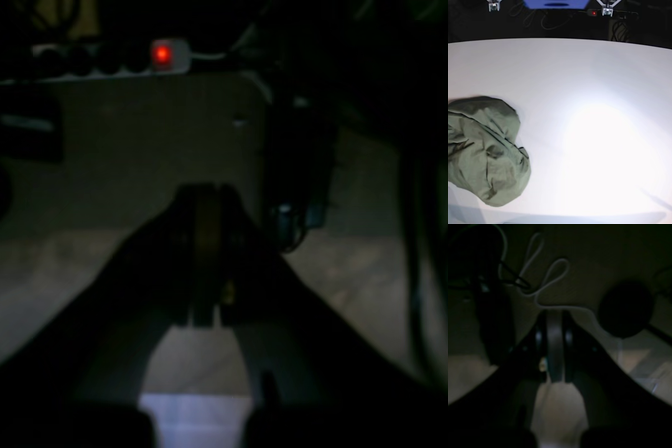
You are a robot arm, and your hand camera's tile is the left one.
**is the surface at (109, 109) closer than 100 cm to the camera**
Yes

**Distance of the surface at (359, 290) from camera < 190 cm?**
Yes

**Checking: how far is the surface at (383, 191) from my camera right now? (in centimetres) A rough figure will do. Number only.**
69

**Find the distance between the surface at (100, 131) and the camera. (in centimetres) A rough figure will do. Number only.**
63

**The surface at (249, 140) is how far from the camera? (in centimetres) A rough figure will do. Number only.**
66

